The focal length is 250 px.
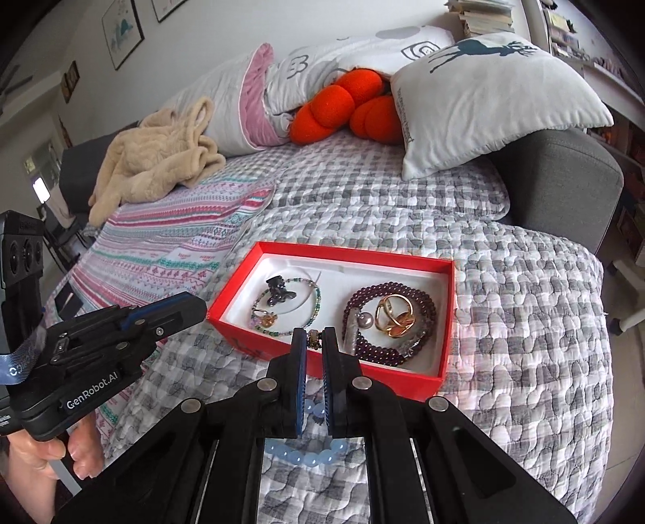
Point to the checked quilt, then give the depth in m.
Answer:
(523, 323), 0.162 m

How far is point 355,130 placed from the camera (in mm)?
588

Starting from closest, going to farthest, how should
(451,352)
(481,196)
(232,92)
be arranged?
(451,352) → (481,196) → (232,92)

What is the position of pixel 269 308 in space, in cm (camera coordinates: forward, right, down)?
(20.8, -3.9, 3.1)

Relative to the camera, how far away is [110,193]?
0.935 metres

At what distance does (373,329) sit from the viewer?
168 mm

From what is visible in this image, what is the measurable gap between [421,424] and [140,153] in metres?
1.257

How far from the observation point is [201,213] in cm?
56.8

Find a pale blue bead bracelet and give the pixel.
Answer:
[311, 457]

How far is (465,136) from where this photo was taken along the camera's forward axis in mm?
273

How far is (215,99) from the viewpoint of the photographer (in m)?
0.725

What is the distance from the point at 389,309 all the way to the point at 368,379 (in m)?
0.098

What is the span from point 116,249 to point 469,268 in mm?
961

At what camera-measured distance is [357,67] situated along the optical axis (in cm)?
51.3

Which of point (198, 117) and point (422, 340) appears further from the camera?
point (198, 117)

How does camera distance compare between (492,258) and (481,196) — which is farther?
(481,196)

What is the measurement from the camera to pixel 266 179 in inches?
20.95

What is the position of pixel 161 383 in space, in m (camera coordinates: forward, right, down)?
(0.209, -0.165, 0.120)

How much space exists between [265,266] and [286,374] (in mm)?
159
